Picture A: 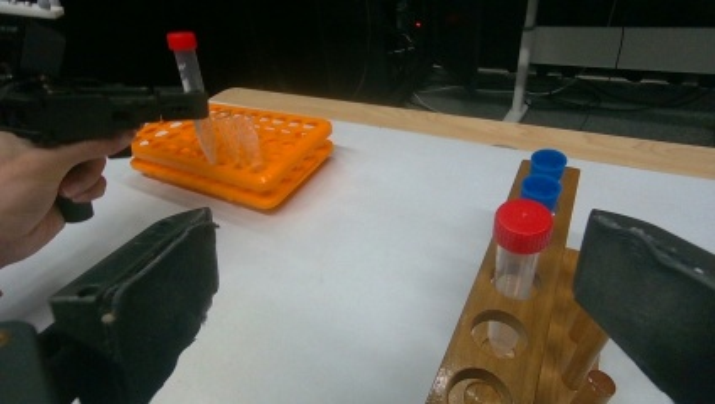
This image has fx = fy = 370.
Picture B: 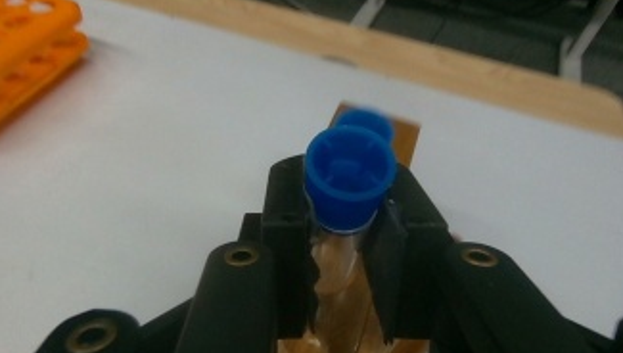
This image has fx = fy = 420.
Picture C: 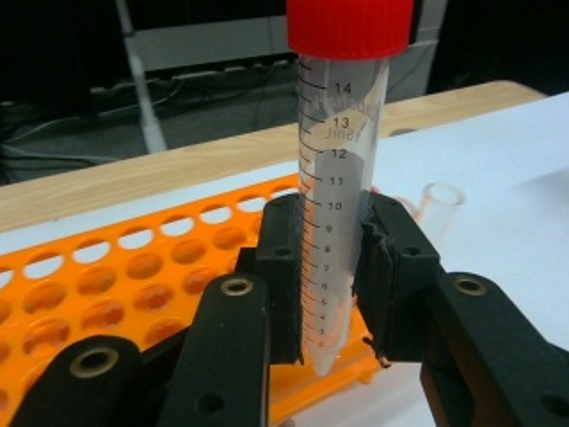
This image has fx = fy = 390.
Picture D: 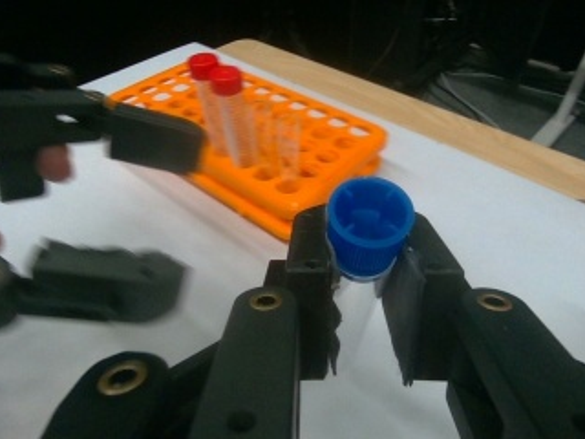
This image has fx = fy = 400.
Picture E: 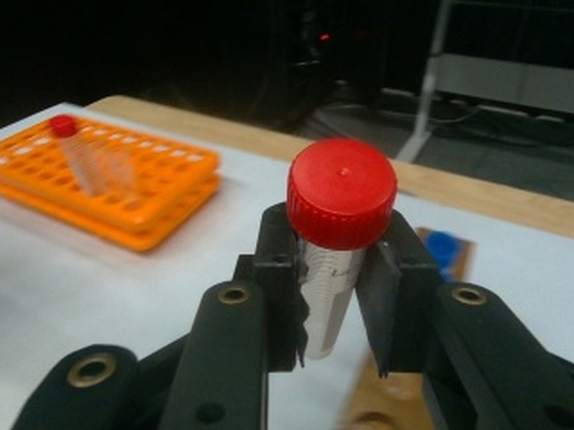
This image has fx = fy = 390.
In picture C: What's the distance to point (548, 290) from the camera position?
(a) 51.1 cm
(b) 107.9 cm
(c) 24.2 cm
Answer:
(c)
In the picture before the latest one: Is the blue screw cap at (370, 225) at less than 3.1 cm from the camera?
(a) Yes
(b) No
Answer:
(b)
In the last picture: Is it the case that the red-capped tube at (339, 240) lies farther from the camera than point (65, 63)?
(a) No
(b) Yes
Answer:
(a)
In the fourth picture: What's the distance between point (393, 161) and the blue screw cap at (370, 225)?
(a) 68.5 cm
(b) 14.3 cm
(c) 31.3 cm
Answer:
(c)
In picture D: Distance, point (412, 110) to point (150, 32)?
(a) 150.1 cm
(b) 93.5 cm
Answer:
(b)
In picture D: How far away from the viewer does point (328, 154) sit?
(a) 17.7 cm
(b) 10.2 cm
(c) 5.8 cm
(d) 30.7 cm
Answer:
(d)
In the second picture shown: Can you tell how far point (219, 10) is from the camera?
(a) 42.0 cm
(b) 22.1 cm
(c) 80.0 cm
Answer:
(a)
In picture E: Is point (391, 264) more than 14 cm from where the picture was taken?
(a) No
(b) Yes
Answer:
(a)
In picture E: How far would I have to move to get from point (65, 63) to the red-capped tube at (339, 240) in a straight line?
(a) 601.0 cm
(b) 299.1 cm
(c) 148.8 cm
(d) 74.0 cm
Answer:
(c)
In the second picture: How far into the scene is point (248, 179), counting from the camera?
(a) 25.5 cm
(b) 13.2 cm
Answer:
(a)
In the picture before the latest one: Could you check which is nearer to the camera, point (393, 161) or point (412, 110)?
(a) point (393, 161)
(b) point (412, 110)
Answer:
(a)
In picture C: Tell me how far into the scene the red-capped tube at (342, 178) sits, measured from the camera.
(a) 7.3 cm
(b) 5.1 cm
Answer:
(a)
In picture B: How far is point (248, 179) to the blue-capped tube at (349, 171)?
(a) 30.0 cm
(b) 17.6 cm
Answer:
(b)
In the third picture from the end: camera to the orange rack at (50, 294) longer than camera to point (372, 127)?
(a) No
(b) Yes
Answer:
(b)
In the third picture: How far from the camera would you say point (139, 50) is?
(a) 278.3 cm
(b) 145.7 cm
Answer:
(b)
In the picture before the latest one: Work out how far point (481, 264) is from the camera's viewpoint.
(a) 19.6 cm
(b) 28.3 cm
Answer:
(b)
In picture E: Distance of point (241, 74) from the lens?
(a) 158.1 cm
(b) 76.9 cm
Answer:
(a)
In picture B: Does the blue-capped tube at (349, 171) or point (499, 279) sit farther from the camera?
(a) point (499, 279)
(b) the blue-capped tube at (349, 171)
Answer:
(b)
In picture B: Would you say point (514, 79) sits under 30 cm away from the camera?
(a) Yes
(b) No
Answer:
(b)
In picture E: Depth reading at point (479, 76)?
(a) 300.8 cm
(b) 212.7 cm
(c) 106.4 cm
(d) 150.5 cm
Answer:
(d)
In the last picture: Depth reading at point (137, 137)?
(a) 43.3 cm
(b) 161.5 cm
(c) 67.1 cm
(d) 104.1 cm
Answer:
(a)
